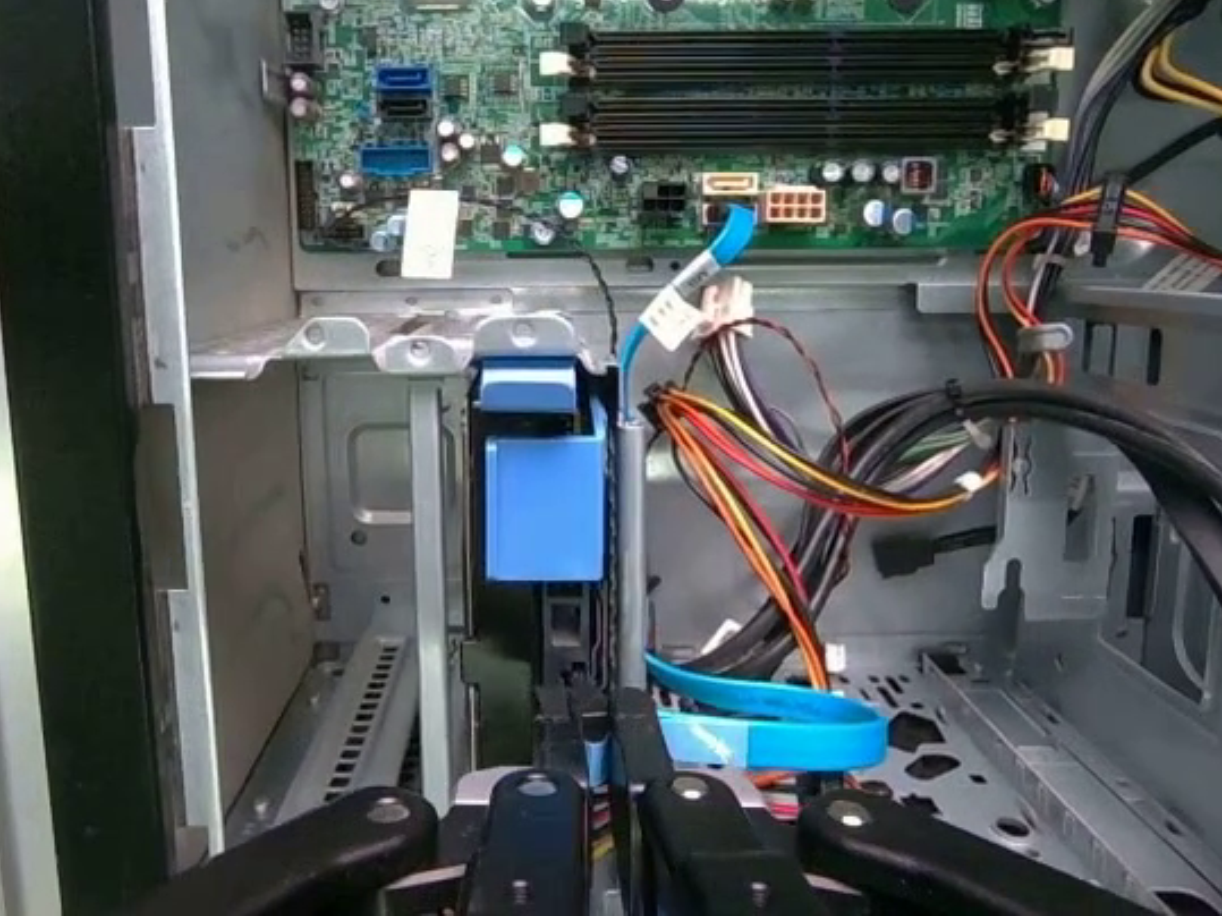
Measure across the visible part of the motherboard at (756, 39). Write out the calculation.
Actual span ≈ 24.3 cm
Opposite edges: (289, 39), (1064, 39)
Span in pixels = 1064 − 289 = 775 px
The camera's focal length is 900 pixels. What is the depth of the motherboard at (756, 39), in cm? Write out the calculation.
Distance = focal length × actual span / span in pixels = 900 × 24.3 / 775 = 28.2 cm
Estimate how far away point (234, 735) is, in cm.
22.7
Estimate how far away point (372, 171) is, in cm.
29.1
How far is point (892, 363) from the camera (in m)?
0.32
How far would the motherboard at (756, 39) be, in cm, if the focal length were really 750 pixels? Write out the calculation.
Distance = focal length × actual span / span in pixels = 750 × 24.3 / 775 = 23.5 cm
